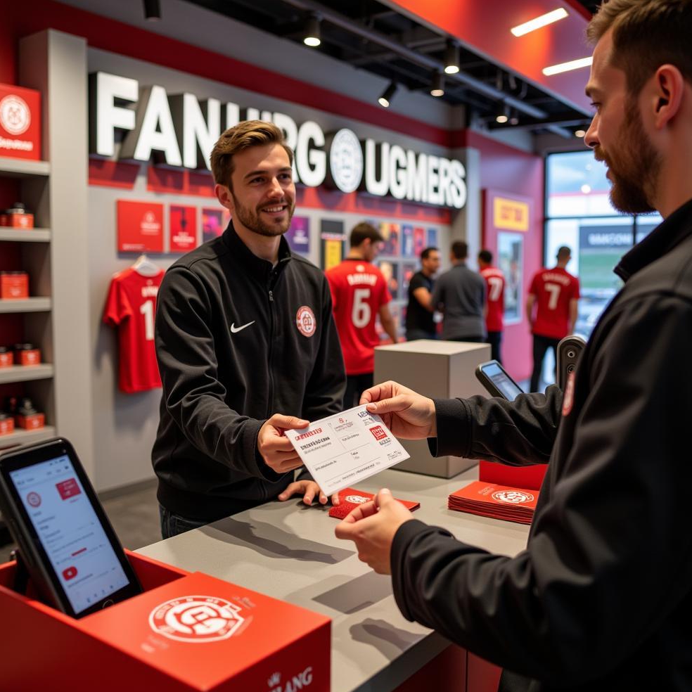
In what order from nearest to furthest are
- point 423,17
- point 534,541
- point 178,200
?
1. point 534,541
2. point 423,17
3. point 178,200

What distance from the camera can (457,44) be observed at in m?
5.03

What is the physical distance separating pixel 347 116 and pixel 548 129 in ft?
16.8

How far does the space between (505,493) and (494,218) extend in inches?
332

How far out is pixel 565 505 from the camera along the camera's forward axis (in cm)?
79

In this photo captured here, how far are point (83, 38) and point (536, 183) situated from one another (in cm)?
841

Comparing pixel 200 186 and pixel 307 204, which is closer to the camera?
pixel 200 186

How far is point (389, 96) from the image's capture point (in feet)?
22.4

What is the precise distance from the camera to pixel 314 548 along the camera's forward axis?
159 centimetres

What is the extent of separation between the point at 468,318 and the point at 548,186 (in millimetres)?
5401

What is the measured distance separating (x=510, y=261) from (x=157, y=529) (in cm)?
762

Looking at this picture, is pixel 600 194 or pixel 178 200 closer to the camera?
pixel 178 200

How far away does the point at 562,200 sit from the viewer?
11500 mm

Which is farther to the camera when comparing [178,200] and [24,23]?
[178,200]

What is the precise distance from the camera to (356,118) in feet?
24.1

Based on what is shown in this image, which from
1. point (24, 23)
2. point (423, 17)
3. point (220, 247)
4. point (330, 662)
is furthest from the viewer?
point (24, 23)

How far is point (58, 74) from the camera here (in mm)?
4219

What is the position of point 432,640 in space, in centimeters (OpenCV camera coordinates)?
(15, 51, 122)

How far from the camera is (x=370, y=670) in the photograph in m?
1.09

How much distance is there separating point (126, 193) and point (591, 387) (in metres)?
4.61

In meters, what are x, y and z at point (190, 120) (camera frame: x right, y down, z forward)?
(-1.12, -1.63, 5.13)

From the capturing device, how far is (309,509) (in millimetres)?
1883

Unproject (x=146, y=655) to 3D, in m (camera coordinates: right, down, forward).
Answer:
(-0.24, 0.38, 0.87)
